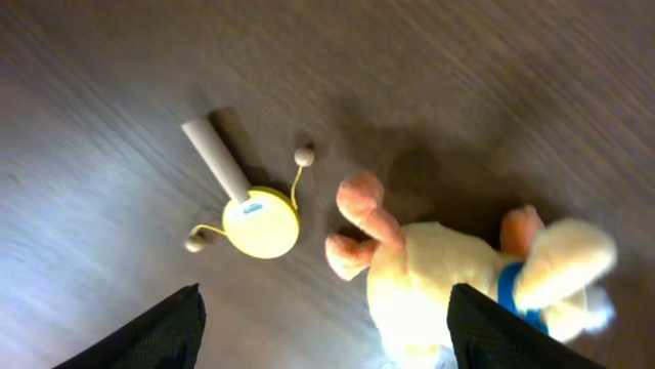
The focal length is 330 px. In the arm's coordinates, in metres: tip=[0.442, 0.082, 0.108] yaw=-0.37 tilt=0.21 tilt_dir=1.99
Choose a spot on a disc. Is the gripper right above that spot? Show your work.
Disc: at (262, 219)
Where the gripper would land: (352, 203)
Offset right in the picture: about -0.060 m
Offset up in the picture: about -0.025 m
Picture right, in the arm's axes = (cos(yaw), sin(yaw)) = (cos(-0.37), sin(-0.37)) = (0.932, -0.362)
Picture up, in the arm's axes = (-sin(yaw), cos(yaw)) = (0.362, 0.932)
Move = offset right * picture right + offset up * picture up = -0.060 * (0.932, -0.362) + (-0.025) * (0.362, 0.932) = (-0.065, -0.002) m
New position = tip + move = (0.442, 0.082) + (-0.065, -0.002) = (0.377, 0.080) m
Distance to move = sqrt((-0.065)^2 + (-0.002)^2) = 0.065 m
Lined up (within 0.02 m)? 0.065 >= 0.02, so no
